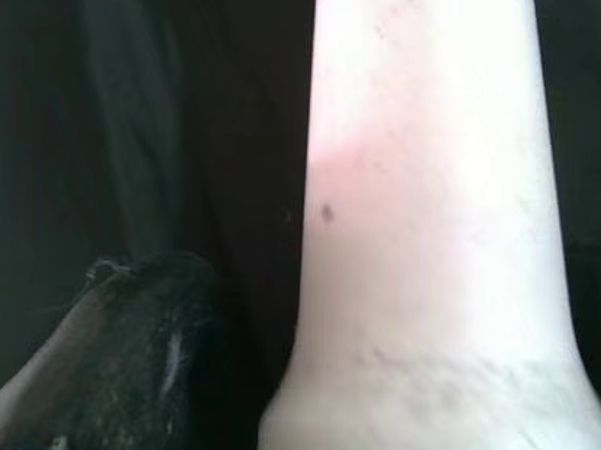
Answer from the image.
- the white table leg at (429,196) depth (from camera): 7.2 centimetres
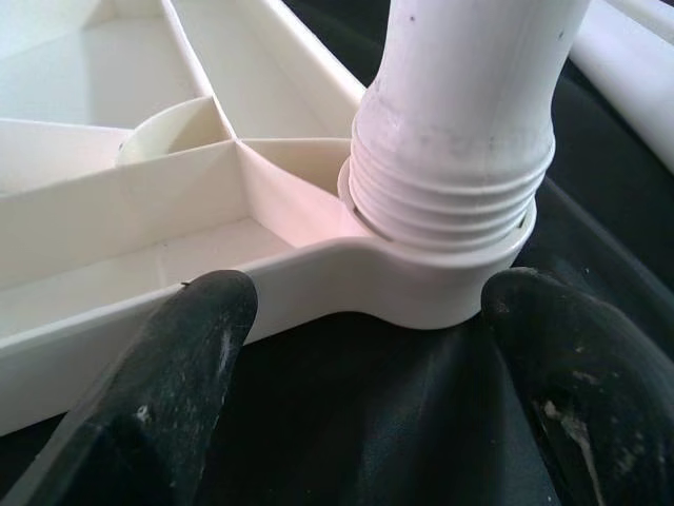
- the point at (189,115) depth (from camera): 14.9 centimetres
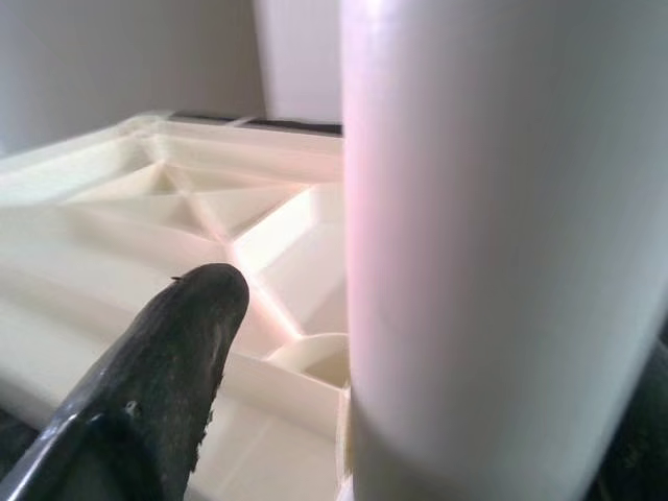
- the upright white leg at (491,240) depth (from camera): 4.7 centimetres
